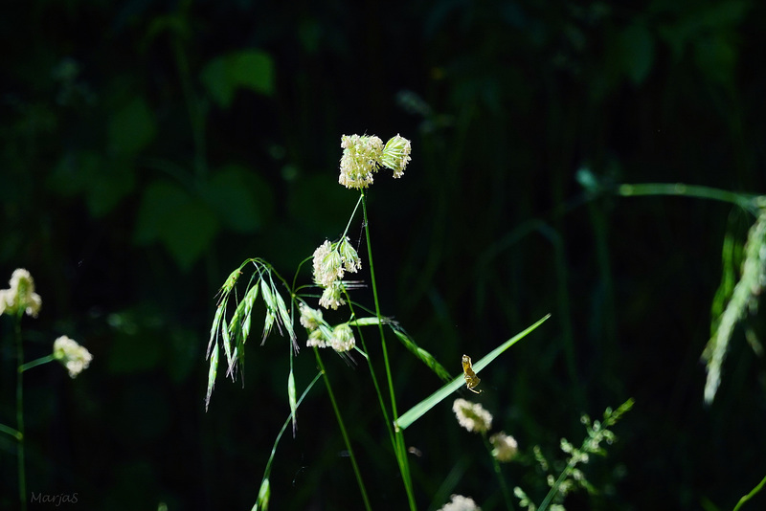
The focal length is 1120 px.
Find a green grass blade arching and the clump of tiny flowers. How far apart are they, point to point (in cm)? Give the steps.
Green grass blade arching: at (459, 381), depth ≈ 48.0 cm
Clump of tiny flowers: at (371, 158), depth ≈ 42.9 cm
Offset in the image plane ≈ 9.8 cm
Depth offset = 48.0 − 42.9 = 5.1 cm
Total distance = √(offset in the image plane² + depth offset²) = √(9.8² + 5.1²) = 11.0 cm
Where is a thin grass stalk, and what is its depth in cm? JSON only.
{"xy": [372, 375], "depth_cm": 43.6}
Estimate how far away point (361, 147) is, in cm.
42.9
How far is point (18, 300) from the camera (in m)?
0.528
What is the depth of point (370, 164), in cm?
42.9
